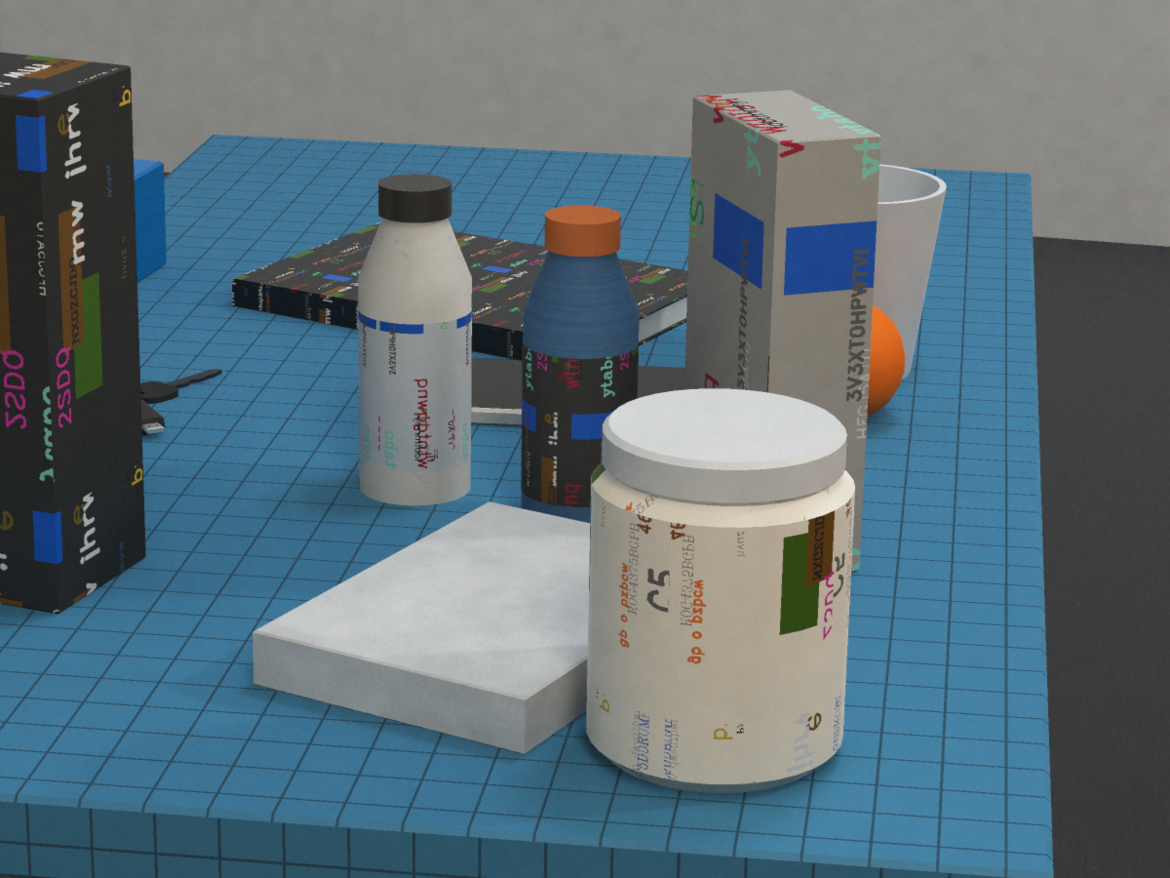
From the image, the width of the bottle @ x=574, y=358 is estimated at 4.6 centimetres.
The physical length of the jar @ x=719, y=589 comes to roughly 13.6 centimetres.
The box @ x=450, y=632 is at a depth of 106.3 centimetres.
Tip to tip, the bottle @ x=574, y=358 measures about 12.5 centimetres.
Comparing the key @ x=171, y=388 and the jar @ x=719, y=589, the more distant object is the key.
